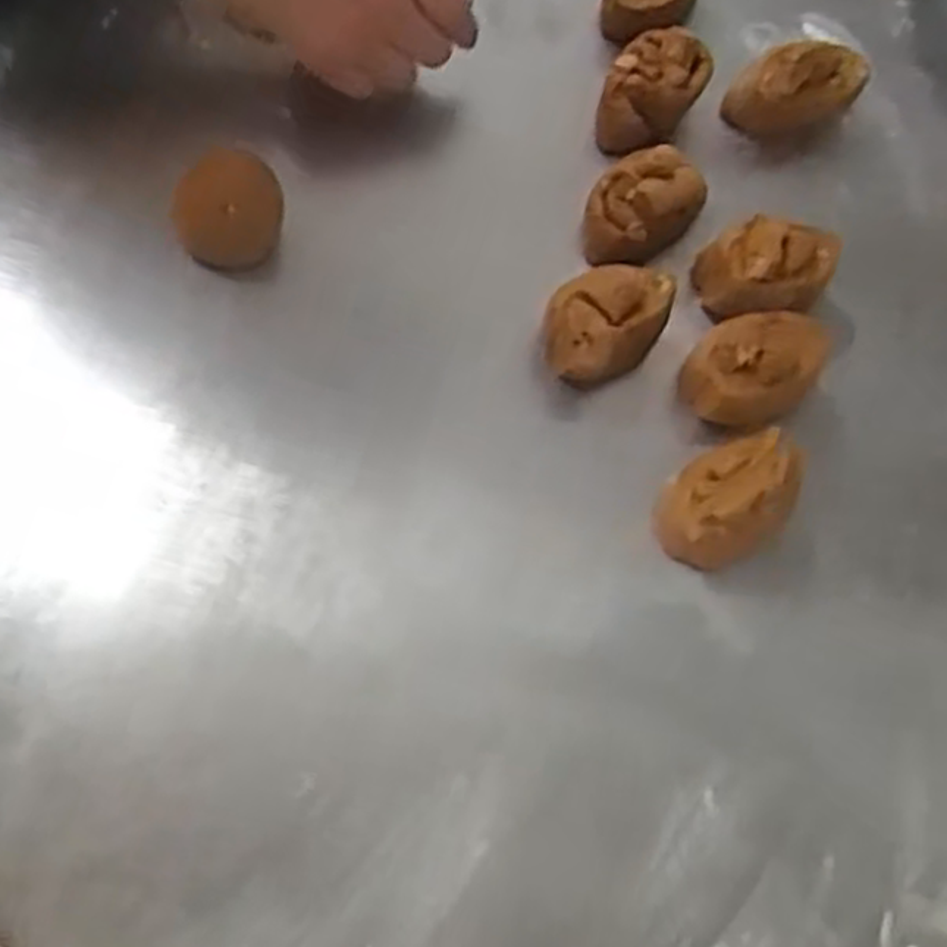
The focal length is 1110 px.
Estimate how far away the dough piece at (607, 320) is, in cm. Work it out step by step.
Endpoints: (542, 323), (668, 322)
Real size ~ 6.1 cm
Size in the image = sqrt((668 - 542)**2 + (323 - 322)**2) = 126 px
Depth = focal length * real size / size in the image = 1110 * 6.1 / 126 = 53.7 cm
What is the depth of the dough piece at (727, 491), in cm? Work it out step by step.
Endpoints: (661, 550), (798, 449)
Real size ~ 7.6 cm
Size in the image = sqrt((798 - 661)**2 + (550 - 449)**2) = 170 px
Depth = focal length * real size / size in the image = 1110 * 7.6 / 170 = 49.6 cm
